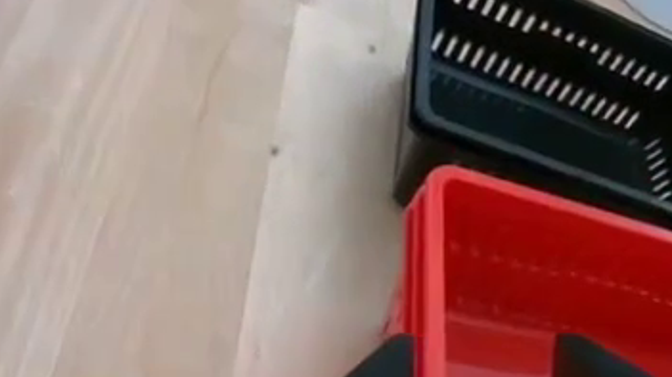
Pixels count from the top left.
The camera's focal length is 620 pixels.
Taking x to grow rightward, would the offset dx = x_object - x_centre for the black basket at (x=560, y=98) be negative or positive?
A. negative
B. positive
B
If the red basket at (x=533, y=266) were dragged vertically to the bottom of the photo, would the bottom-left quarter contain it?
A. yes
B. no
B
